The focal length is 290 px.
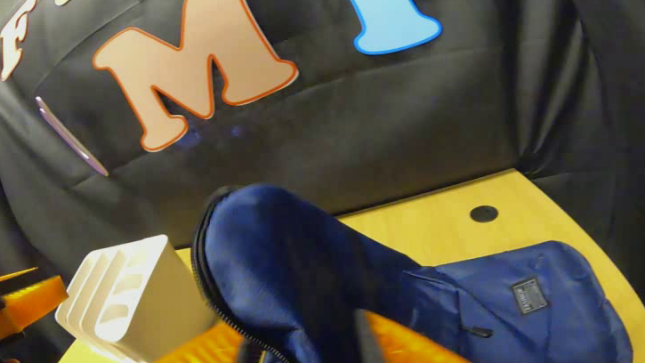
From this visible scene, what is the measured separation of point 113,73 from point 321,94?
44.3 cm

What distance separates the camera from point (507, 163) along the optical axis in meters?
0.502

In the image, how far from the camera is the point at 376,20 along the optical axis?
388 mm

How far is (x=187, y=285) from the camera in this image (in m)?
0.414

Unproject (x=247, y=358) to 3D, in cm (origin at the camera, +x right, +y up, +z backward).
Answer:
(-2.9, -7.9, -8.9)

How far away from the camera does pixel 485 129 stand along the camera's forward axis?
468 millimetres

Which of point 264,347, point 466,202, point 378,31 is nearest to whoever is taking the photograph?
point 264,347

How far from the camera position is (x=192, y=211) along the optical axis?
62.5 centimetres

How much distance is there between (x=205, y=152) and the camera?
0.528 metres

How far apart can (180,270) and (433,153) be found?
1.657ft

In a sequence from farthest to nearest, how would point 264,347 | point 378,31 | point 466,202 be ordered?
point 466,202 > point 378,31 > point 264,347

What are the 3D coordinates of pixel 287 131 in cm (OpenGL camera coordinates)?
(-6.1, 10.2, -49.8)

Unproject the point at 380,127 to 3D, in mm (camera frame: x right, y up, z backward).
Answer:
(100, 107, -481)

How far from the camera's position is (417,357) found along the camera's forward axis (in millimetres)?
86

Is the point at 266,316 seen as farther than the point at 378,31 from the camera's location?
No

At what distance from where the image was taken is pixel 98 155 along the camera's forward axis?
0.551 metres

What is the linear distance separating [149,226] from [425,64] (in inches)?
30.90

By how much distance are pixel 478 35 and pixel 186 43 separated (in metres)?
0.509

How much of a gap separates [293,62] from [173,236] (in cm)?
58.5

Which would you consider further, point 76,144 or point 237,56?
point 76,144

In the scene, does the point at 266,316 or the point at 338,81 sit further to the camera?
the point at 338,81

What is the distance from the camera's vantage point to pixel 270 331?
10.3 cm

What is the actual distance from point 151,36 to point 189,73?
128mm
